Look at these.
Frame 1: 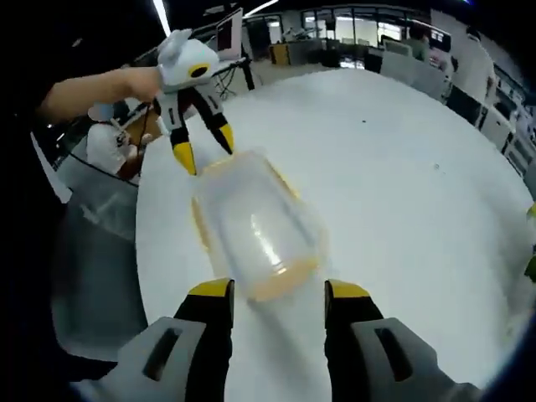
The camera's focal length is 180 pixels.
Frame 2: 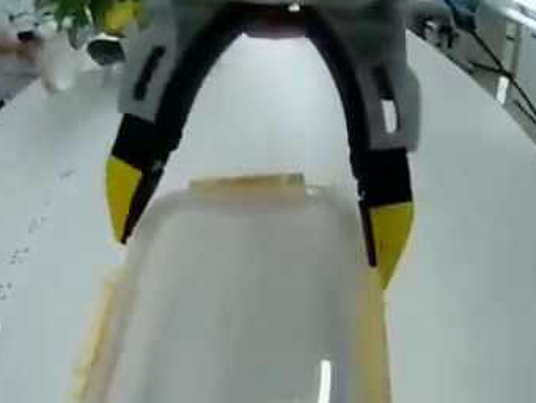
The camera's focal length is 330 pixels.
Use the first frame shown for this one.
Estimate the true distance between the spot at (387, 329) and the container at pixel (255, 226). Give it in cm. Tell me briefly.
~22.1 centimetres
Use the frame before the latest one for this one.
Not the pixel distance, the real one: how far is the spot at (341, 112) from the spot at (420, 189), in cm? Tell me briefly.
Roughly 28.8 centimetres.
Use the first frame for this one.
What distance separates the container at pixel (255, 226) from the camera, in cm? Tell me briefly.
Roughly 25.3 centimetres from the viewpoint.
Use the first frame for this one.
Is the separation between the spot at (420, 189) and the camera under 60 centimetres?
yes
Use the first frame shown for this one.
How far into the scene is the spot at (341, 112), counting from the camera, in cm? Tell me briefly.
I'd say 40.6 centimetres.
